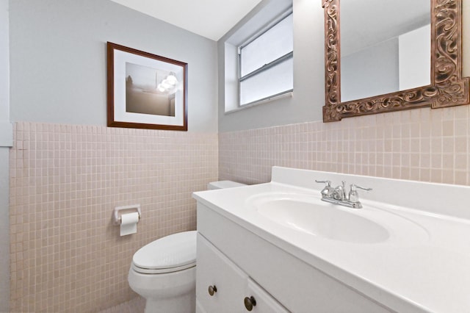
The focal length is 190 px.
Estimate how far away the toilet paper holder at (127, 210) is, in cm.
137.2
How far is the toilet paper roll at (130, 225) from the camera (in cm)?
135.5
